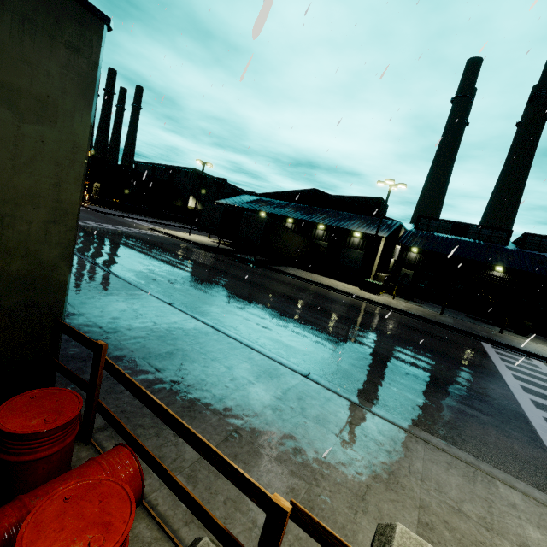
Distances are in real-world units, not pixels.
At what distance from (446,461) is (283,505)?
4.29 m

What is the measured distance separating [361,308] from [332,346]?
9.21m

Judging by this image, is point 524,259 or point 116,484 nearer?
point 116,484

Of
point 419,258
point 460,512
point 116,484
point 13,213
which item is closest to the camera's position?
point 116,484

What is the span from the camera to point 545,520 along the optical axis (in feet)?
12.9

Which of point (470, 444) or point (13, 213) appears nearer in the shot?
point (13, 213)

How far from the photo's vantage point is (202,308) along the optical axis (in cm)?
1011

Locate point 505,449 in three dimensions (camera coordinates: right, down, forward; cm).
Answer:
(504, 381, 594)

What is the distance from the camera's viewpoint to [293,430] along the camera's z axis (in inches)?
176

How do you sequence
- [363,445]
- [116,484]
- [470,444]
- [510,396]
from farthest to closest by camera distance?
[510,396], [470,444], [363,445], [116,484]

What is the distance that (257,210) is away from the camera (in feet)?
116

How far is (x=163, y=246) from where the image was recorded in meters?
23.0

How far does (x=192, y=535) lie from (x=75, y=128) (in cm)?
456

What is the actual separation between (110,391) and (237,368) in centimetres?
242

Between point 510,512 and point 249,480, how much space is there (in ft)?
14.4

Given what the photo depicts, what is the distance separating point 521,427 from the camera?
7.09 metres

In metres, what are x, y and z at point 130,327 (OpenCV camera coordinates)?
(-3.44, 1.30, 6.57)

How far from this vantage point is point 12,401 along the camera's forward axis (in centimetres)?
254

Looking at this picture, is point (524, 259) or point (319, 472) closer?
point (319, 472)

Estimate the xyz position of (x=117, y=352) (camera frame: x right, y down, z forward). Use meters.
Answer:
(-3.08, 1.56, 5.41)

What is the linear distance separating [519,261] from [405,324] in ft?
71.4

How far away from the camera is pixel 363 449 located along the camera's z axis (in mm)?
4418

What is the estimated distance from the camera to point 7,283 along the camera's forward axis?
10.2 ft
